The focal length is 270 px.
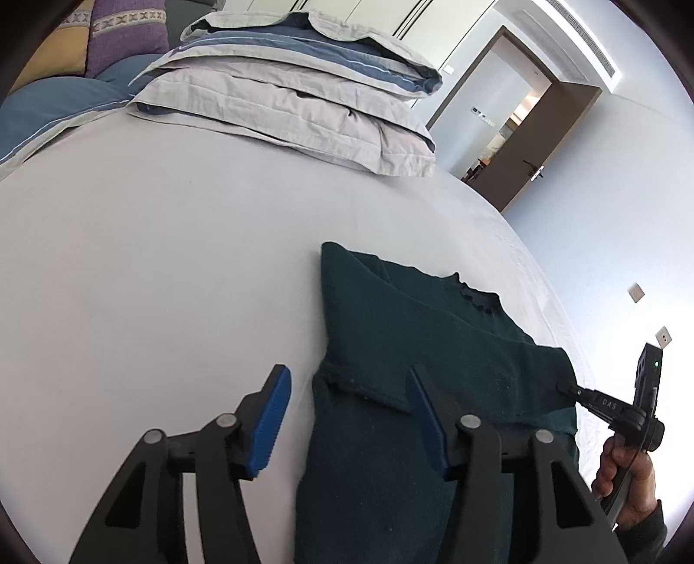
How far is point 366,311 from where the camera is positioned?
9.92 inches

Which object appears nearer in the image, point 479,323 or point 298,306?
point 298,306

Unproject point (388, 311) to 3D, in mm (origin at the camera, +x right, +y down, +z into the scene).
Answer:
(43, 13, 267)

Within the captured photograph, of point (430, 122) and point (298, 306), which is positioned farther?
point (430, 122)

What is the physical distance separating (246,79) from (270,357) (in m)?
0.554

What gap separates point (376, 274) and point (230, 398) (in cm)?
20.1

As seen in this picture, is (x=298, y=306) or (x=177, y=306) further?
(x=298, y=306)

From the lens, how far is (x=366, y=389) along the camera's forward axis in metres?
0.196

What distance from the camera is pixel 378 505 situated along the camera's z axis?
0.134 meters

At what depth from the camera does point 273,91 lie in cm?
40.1

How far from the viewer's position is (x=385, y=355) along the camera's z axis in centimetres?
23.0

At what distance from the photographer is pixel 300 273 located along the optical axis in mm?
271

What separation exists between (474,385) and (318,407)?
180 millimetres

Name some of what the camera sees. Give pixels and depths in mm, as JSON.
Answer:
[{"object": "open door", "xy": [521, 143], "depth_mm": 1947}, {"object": "white bed sheet", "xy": [174, 278], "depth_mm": 193}, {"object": "dark green sweater", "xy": [417, 347], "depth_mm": 254}]

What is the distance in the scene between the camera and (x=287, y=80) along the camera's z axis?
0.407 meters

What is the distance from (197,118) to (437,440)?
600 mm

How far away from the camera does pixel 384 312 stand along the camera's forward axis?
0.263 metres

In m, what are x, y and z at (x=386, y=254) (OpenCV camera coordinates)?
(0.057, -0.062, 0.376)
